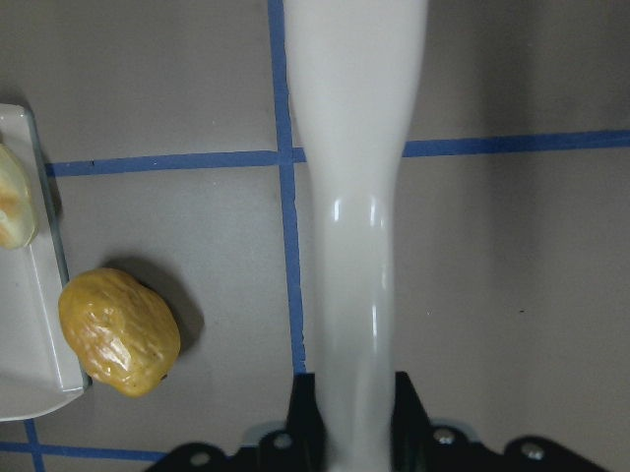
Judging by eye, the spot at [177, 343] is 322 millimetres from the camera.
The spot at [323, 39] appears at a camera distance of 125 millimetres.
As the crow flies, the spot at [177, 343] to the spot at [323, 39] is 255 millimetres.
